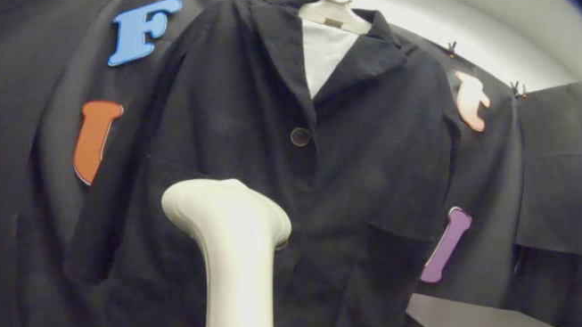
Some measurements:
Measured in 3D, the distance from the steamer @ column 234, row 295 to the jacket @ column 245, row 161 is 8.2 inches.
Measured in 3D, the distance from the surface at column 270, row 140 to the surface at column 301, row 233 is 4.7 inches.
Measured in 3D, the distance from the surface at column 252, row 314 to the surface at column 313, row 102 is 11.2 inches.
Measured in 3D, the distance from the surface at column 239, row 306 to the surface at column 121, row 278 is 8.5 inches.
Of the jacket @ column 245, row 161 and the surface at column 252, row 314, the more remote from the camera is the jacket @ column 245, row 161.
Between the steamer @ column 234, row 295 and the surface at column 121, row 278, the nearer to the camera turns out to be the steamer @ column 234, row 295.
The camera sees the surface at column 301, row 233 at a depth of 11.3 inches.
